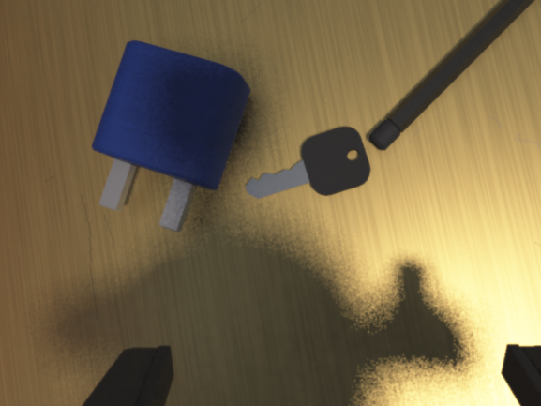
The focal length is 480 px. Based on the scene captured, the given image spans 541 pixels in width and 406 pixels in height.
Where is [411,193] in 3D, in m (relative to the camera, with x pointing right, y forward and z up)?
(0.046, 0.157, 0.003)

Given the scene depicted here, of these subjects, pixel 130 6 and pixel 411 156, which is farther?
pixel 130 6

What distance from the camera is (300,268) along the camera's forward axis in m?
0.161

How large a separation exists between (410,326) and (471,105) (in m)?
0.074

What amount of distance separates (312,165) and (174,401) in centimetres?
9.3

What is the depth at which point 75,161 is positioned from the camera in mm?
179

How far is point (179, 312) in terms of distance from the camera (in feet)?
0.547

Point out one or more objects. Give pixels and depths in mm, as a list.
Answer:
- pencil (454, 65): 152 mm
- key (321, 166): 160 mm
- charger (169, 124): 147 mm

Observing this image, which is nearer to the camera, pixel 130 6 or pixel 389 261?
pixel 389 261

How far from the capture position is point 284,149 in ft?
0.543

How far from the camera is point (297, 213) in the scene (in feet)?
0.534

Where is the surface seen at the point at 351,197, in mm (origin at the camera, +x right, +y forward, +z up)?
(27, 160, 2)

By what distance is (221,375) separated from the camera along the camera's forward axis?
0.162 metres

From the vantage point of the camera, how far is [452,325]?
0.151 m

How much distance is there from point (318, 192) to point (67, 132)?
96 millimetres

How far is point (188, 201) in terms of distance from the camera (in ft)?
0.514
